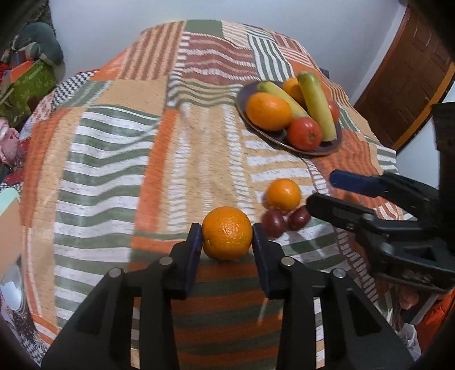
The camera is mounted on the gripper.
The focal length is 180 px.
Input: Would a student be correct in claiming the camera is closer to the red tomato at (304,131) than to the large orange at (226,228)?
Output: No.
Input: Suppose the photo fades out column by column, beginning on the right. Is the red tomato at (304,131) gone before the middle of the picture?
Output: Yes.
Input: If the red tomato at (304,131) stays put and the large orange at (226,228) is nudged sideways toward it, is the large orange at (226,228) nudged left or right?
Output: Right.
